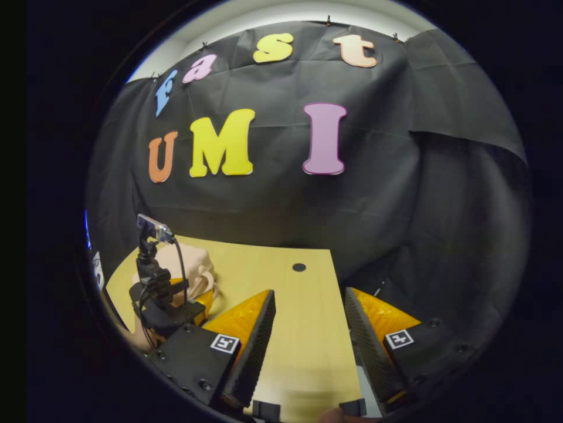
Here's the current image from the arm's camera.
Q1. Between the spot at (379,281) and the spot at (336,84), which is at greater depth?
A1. The spot at (379,281).

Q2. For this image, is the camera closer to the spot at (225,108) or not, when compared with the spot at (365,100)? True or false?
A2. False.

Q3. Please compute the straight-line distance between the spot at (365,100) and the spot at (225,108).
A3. Roughly 59.9 cm.

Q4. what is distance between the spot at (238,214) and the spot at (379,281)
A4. Roughly 86.2 cm.

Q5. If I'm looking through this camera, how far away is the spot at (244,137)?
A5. Roughly 76.4 cm.

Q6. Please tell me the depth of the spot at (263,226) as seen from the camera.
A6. Roughly 88.3 cm.

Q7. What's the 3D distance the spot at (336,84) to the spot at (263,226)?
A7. Roughly 79.3 cm.

